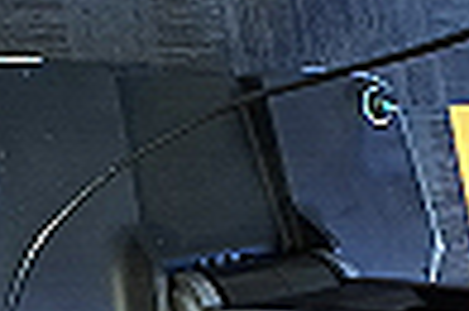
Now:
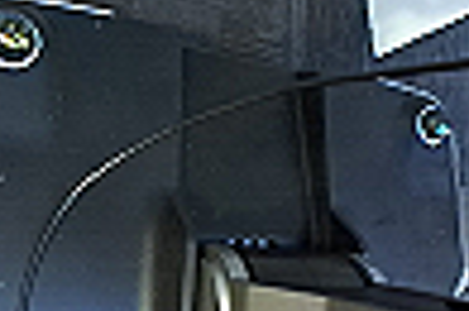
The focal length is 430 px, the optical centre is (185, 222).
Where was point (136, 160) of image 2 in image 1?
[90, 201]
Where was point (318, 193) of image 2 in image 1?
[280, 196]
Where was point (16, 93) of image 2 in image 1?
out of view
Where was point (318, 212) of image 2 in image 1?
[284, 215]
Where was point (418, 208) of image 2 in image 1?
[381, 190]
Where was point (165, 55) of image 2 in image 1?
[100, 90]
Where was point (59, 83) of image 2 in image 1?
out of view
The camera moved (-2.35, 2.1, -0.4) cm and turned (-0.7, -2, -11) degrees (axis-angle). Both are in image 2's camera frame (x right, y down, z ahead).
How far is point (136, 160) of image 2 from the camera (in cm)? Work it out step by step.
In image 1: (90, 201)
Lens distortion: small
Without the rotation = (90, 201) rotated by (0.7, 2, 11) degrees = (112, 180)
Disparity in x = 112 - 136 = -24 px
Pixels from centre = 112 - 185 = -73 px
Depth = (focal length * move right - pixels from centre * move ahead) / disparity = (430 * (-2.35) - (-73) * (-0.4)) / (-24) = (-1010.5 - 29.2) / (-24) = -1039.7 / (-24) = 43.3 cm
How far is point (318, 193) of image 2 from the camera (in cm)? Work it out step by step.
In image 1: (280, 196)
Lens distortion: small
Without the rotation = (280, 196) rotated by (0.7, 2, 11) degrees = (300, 211)
Disparity in x = 300 - 318 = -18 px
Pixels from centre = 300 - 185 = 115 px
Depth = (focal length * move right - pixels from centre * move ahead) / disparity = (430 * (-2.35) - 115 * (-0.4)) / (-18) = (-1010.5 - (-46)) / (-18) = -964.5 / (-18) = 53.6 cm
